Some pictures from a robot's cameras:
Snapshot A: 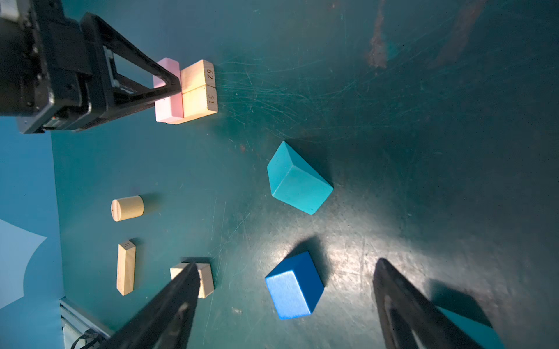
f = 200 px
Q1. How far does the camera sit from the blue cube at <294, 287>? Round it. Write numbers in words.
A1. fourteen centimetres

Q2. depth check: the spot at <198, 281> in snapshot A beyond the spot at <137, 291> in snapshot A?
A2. no

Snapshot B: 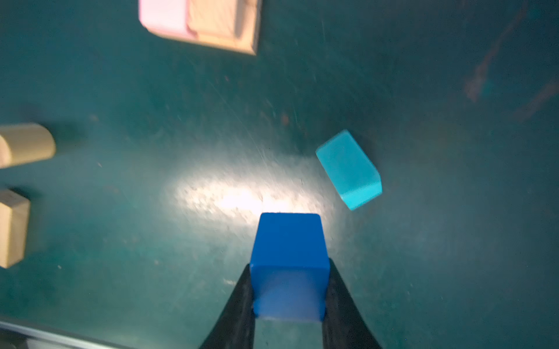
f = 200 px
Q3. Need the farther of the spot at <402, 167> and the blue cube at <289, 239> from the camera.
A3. the spot at <402, 167>

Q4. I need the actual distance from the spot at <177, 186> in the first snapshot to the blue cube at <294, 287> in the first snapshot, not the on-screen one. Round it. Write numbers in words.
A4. nineteen centimetres

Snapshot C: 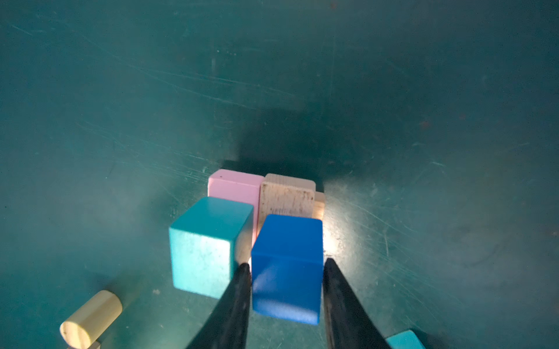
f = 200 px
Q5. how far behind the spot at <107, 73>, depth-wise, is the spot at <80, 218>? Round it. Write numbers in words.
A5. four centimetres

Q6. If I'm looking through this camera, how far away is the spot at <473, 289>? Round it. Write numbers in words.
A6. thirteen centimetres

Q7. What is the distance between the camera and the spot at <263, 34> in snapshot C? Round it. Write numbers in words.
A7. eleven centimetres

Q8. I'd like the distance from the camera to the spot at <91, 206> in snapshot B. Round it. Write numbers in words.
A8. nineteen centimetres

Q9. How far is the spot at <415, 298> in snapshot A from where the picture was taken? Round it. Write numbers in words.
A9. seven centimetres

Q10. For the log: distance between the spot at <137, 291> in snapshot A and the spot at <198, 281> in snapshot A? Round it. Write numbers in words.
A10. thirty-three centimetres

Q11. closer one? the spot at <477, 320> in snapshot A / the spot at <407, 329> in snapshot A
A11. the spot at <407, 329> in snapshot A

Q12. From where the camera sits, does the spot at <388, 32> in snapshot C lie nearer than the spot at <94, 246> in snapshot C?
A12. yes

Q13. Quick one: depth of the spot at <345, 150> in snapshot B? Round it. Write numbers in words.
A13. fifteen centimetres

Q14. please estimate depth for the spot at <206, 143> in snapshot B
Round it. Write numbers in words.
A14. seventeen centimetres

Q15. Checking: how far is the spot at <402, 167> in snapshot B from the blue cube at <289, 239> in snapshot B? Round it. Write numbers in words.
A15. twelve centimetres

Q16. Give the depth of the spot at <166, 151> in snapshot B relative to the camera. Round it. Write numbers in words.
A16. seventeen centimetres

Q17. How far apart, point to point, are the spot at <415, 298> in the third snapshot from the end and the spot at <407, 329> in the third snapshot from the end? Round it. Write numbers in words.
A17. two centimetres

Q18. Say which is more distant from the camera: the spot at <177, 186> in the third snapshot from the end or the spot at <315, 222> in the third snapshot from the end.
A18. the spot at <177, 186> in the third snapshot from the end

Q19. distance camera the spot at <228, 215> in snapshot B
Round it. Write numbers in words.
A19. eighteen centimetres

